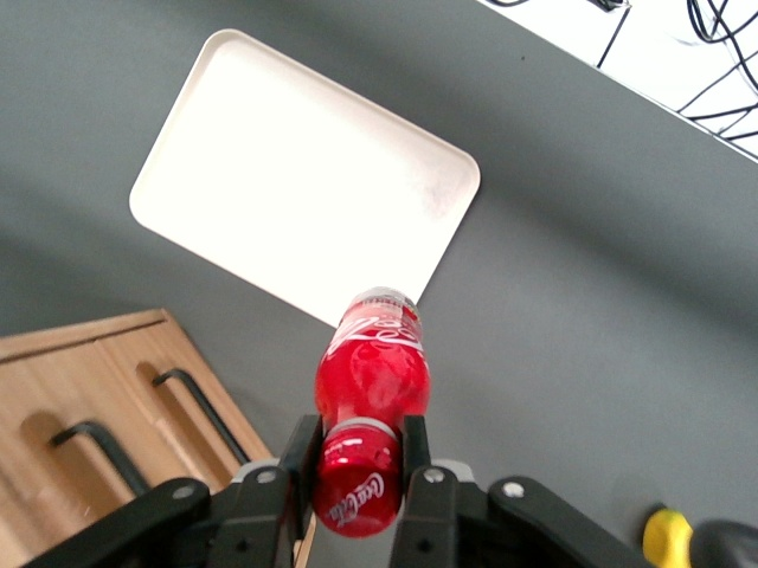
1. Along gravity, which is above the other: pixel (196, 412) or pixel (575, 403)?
pixel (196, 412)
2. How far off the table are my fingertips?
17 inches
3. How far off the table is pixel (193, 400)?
4 inches
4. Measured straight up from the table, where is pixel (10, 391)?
11 inches
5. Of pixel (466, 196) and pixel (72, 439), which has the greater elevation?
pixel (72, 439)
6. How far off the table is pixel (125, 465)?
10 inches
